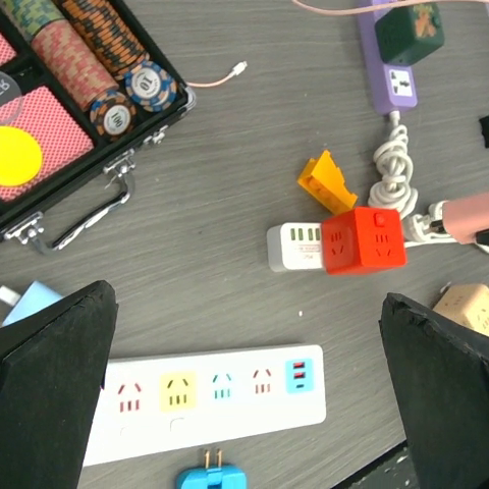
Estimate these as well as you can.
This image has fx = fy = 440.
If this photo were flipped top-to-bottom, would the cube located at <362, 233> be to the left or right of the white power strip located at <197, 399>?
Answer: right
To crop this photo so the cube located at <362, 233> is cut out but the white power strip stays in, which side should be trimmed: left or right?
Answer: right
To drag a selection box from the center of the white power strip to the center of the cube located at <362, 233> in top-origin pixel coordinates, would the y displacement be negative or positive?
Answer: negative
